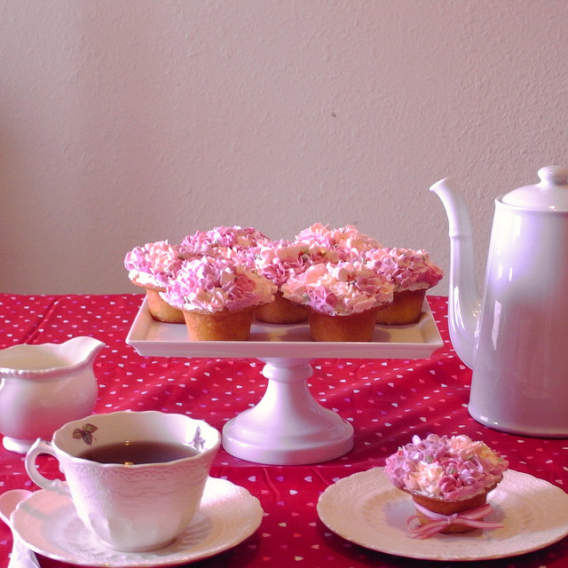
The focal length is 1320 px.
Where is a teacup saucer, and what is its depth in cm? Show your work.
Position in the image: (193, 545)
Edge pixels: (20, 534), (260, 522)
Apparent size = √((260 - 20)² + (534 - 522)²) = 240 px
Physical size ≈ 14.1 cm
Distance from the camera = focal length × physical size / apparent size = 1320 × 14.1 / 240 = 77.5 cm
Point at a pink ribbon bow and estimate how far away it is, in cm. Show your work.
Position in the image: (450, 519)
Edge pixels: (406, 524), (500, 523)
Apparent size = √((500 - 406)² + (524 - 523)²) = 94 px
Physical size ≈ 5.5 cm
Distance from the camera = focal length × physical size / apparent size = 1320 × 5.5 / 94 = 77.2 cm
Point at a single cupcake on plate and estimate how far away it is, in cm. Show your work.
Position in the image: (446, 482)
Edge pixels: (386, 460), (500, 524)
Apparent size = √((500 - 386)² + (524 - 460)²) = 131 px
Physical size ≈ 8.0 cm
Distance from the camera = focal length × physical size / apparent size = 1320 × 8.0 / 131 = 80.6 cm
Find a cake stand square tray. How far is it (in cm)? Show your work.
Position in the image: (283, 340)
Edge pixels: (126, 340), (440, 343)
Apparent size = √((440 - 126)² + (343 - 340)²) = 314 px
Physical size ≈ 22.2 cm
Distance from the camera = focal length × physical size / apparent size = 1320 × 22.2 / 314 = 93.3 cm
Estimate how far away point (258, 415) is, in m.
0.987
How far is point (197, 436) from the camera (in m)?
0.802
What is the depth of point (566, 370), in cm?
98.2
